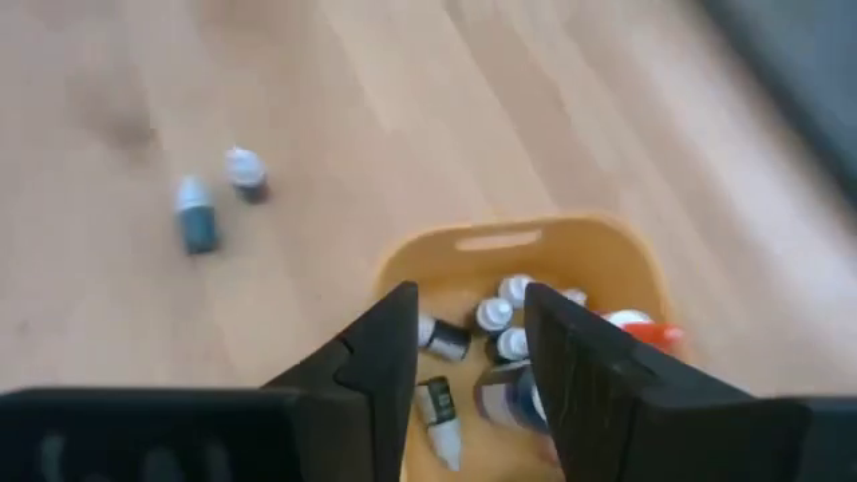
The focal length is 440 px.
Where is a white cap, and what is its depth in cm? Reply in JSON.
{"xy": [496, 309], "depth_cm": 23.7}
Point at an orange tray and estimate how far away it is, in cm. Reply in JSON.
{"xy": [579, 252], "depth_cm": 24.3}
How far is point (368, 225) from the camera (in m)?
0.281
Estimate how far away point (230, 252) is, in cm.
26.1
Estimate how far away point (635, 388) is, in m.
0.062
